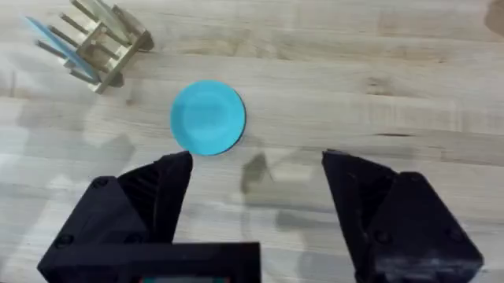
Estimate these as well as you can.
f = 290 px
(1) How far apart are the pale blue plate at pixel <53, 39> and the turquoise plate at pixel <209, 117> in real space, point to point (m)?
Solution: roughly 0.213 m
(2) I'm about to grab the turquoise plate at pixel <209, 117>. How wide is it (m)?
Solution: Approximately 0.115 m.
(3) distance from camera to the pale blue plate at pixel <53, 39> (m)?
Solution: It's roughly 0.344 m from the lens.
